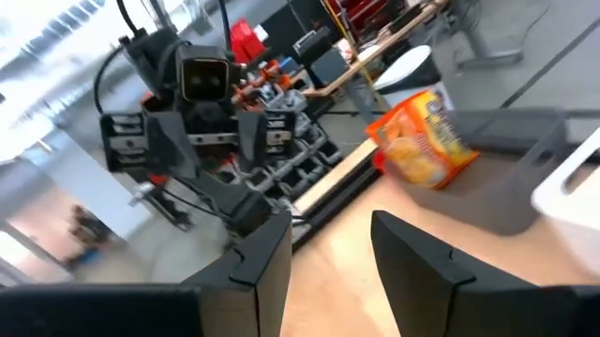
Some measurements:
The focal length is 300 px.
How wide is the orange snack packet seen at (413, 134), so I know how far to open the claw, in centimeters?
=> 10.4
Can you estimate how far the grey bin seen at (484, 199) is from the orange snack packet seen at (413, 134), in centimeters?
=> 15.2
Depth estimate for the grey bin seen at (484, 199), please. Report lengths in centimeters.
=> 31.7
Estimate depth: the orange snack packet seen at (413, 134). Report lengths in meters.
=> 0.441
